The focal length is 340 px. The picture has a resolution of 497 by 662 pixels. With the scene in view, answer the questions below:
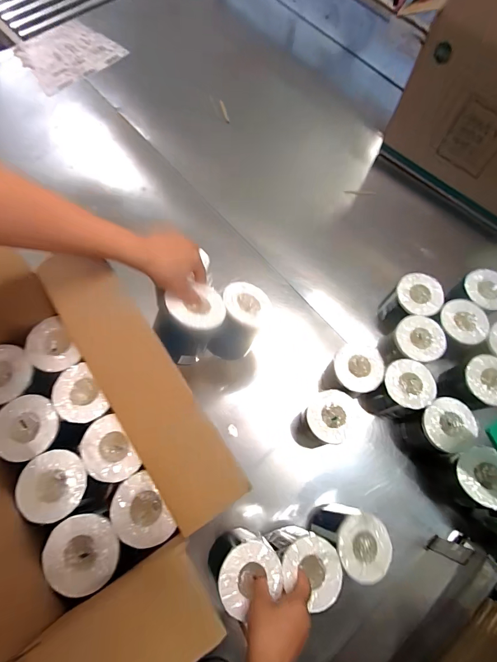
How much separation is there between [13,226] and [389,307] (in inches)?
25.81

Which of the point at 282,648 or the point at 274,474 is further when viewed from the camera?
the point at 274,474

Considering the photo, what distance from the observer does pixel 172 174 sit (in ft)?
3.155

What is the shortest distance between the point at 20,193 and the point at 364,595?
0.796 meters

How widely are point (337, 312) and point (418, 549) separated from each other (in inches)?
19.08

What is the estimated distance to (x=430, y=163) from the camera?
2.829 ft

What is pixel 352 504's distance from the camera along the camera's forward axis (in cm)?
69.7

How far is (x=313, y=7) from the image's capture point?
1072 mm

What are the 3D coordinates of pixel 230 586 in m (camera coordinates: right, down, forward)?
(-0.025, 0.352, 0.470)

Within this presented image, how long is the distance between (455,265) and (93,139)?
3.552 feet

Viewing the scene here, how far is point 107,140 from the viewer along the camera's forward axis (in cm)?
98.8

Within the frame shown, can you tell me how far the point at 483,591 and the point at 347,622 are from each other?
246 millimetres

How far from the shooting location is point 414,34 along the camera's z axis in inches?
35.94

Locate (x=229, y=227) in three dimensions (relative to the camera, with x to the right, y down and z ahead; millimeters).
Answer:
(-49, -269, 886)

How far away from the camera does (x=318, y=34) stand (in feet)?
3.717

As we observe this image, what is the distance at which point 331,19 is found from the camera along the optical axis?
106.0cm

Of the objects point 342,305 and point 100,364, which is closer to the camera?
point 100,364

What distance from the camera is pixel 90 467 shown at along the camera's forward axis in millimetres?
485

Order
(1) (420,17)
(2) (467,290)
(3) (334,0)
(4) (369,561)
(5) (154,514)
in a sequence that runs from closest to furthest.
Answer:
1. (5) (154,514)
2. (4) (369,561)
3. (2) (467,290)
4. (1) (420,17)
5. (3) (334,0)

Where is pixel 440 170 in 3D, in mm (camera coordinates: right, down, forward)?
(482, -403, 856)

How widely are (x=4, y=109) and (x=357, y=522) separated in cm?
145.1

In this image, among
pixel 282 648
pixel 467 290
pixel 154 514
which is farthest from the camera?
pixel 467 290

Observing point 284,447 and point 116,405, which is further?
point 284,447
